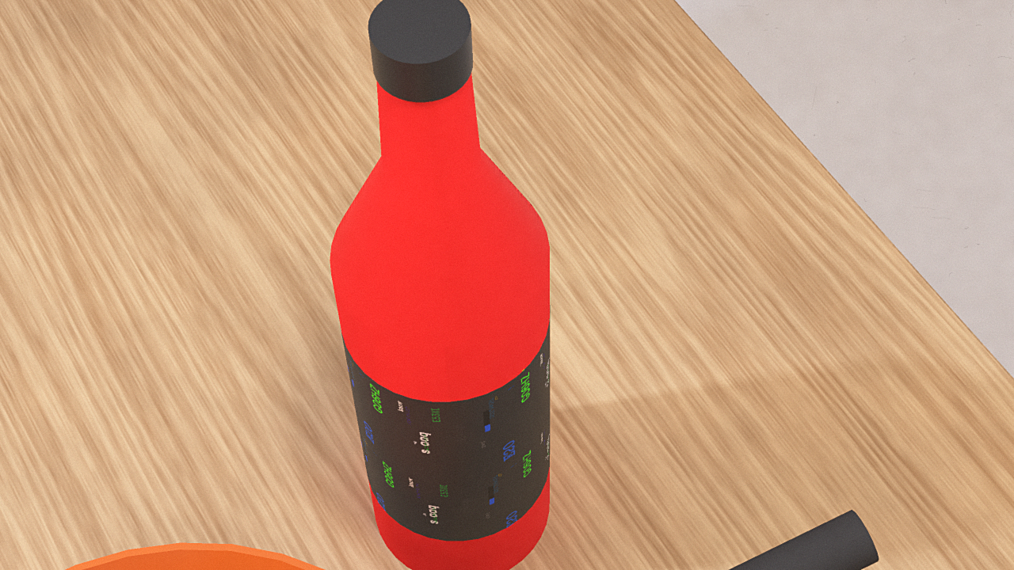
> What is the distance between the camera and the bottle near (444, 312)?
approx. 57.3 centimetres
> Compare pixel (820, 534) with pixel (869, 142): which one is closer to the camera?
pixel (820, 534)
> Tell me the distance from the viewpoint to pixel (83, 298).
approx. 81.9 centimetres
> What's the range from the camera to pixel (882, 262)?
approx. 82.2 centimetres
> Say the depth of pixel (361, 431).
approx. 67.3 centimetres
